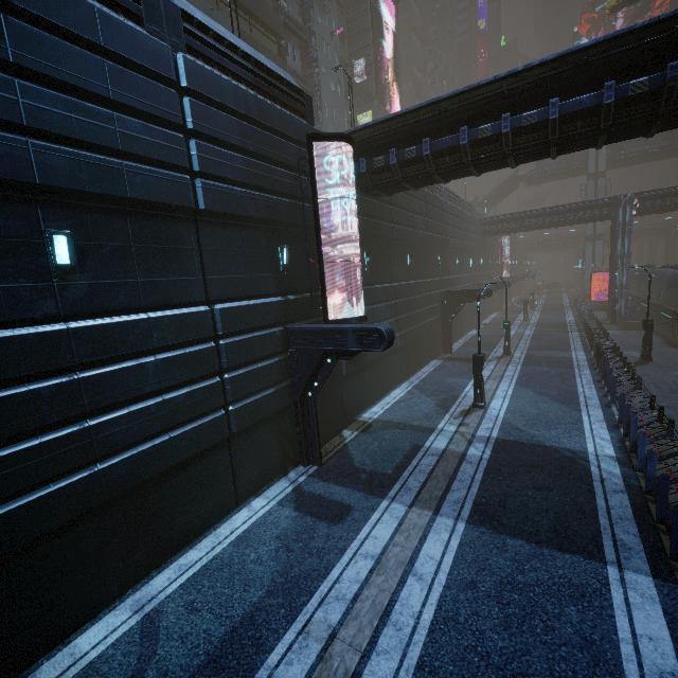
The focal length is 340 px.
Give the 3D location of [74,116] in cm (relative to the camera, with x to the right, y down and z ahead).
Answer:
(-487, -411, 625)

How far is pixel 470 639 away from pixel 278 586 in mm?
3821

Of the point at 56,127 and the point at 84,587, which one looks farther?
the point at 84,587

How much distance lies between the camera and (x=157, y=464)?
7660 millimetres

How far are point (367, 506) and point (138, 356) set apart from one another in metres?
7.06

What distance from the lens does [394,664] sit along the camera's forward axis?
18.2ft

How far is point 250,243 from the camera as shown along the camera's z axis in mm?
10156

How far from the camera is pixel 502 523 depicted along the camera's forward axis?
8.42 metres

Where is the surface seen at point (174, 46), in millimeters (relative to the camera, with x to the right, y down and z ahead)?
(-4028, -7162, 8289)

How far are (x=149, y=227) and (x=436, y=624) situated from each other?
989 cm

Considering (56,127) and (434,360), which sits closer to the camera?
(56,127)

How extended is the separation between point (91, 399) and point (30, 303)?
6.56 feet

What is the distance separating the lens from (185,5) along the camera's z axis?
8891 millimetres

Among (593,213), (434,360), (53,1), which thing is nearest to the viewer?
(53,1)

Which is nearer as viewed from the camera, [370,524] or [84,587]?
[84,587]

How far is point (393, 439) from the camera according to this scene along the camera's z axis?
1334 cm

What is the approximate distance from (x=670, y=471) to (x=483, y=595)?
262 inches

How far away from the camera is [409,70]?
2616 inches

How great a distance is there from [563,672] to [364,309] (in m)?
12.6

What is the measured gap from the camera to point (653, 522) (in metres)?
8.04

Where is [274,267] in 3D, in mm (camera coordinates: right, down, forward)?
(-2089, -2330, 11047)

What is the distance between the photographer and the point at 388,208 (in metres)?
17.8

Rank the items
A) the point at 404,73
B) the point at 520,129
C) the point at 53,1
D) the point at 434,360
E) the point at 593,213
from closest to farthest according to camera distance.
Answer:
1. the point at 53,1
2. the point at 520,129
3. the point at 434,360
4. the point at 593,213
5. the point at 404,73
